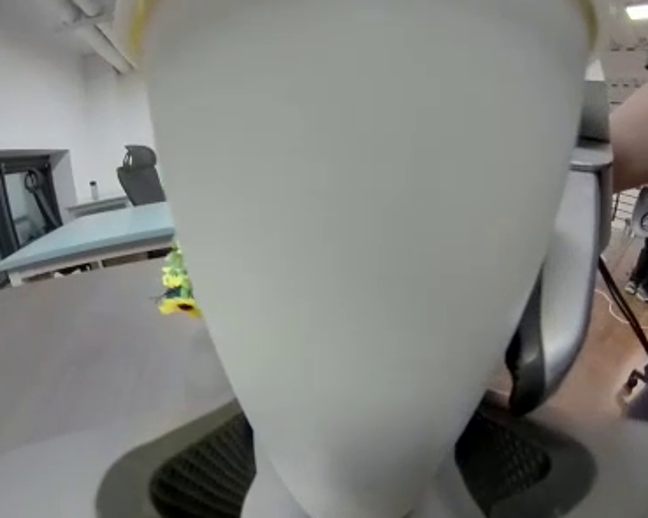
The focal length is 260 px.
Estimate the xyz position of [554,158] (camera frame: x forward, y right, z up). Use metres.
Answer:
(0.072, 0.083, 0.037)

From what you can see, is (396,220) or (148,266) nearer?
(396,220)

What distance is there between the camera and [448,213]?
0.076 m

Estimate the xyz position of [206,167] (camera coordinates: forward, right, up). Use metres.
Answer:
(0.085, -0.040, 0.031)

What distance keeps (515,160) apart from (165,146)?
0.406 ft

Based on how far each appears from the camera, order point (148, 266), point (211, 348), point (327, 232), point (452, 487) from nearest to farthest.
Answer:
point (327, 232) → point (452, 487) → point (211, 348) → point (148, 266)

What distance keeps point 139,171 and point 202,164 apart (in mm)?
1921

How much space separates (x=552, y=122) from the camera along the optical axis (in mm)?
72

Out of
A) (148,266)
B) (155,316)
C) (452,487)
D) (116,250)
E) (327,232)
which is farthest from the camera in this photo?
(116,250)

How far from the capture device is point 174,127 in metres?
0.086

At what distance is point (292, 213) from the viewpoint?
0.213ft

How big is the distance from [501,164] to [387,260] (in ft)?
0.182

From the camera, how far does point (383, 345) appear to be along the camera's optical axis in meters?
0.063

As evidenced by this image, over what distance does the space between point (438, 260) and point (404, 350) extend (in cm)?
2.7

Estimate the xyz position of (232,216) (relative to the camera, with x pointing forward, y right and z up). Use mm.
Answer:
(68, -24, 11)

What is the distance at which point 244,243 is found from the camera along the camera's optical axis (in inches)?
2.67

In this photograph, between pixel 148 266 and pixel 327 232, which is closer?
pixel 327 232

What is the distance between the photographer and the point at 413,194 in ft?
0.250

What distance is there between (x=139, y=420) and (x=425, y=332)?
26.4 centimetres

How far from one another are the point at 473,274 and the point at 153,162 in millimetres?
2125

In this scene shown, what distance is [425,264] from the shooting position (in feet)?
0.231

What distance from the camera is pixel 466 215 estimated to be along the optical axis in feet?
0.248

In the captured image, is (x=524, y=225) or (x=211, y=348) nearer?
(x=524, y=225)
